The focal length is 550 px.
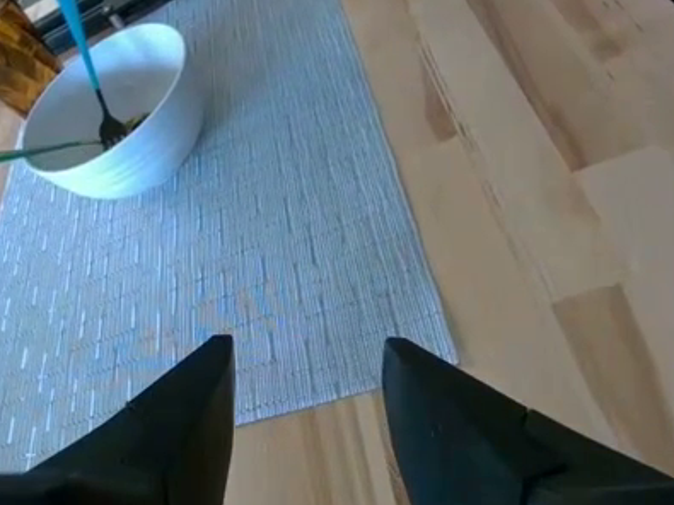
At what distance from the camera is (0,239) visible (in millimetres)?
492

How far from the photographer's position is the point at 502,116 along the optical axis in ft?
1.19

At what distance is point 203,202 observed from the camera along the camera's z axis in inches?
16.47

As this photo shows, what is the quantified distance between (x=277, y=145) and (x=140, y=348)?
182 millimetres

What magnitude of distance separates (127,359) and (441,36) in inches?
12.81

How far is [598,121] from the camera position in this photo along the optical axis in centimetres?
33.6

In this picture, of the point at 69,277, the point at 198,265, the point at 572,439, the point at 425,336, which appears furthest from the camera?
the point at 69,277

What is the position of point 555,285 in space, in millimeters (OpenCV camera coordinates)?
(107, 17, 290)

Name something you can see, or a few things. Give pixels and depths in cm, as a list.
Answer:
- blue-handled utensil (81,45): 41.4 cm

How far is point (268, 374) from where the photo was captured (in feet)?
1.04

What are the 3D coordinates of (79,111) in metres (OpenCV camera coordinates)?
(-0.226, -0.124, 0.462)

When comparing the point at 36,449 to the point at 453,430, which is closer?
the point at 453,430

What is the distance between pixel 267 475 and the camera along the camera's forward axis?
0.28 m

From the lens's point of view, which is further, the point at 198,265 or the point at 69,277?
the point at 69,277

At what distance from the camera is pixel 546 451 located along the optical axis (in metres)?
0.07

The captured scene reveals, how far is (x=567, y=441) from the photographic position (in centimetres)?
7.0

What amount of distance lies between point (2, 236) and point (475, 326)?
0.44 m

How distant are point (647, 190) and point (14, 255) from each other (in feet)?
1.58
